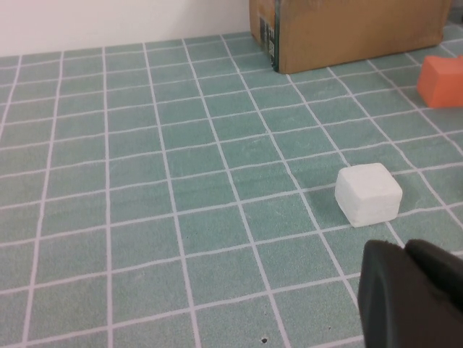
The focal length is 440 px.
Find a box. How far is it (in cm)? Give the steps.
Location: (346, 28)
Endpoints: (253, 36), (443, 36)
Apparent span = 443 − 253 = 190 px
True span ≈ 21.9 cm
Depth = focal length × true span / apparent span = 440 × 21.9 / 190 = 50.7 cm
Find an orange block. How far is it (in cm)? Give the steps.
Location: (441, 82)
Endpoints: (439, 57), (439, 107)
Apparent span = 107 − 57 = 50 px
True span ≈ 4.7 cm
Depth = focal length × true span / apparent span = 440 × 4.7 / 50 = 41.4 cm
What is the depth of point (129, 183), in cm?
36.9
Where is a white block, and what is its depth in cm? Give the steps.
Location: (367, 193)
Endpoints: (336, 200), (400, 187)
Apparent span = √((400 − 336)² + (200 − 187)²) = 65 px
True span ≈ 4.6 cm
Depth = focal length × true span / apparent span = 440 × 4.6 / 65 = 31.1 cm
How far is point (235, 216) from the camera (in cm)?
33.5
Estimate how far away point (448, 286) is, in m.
0.089
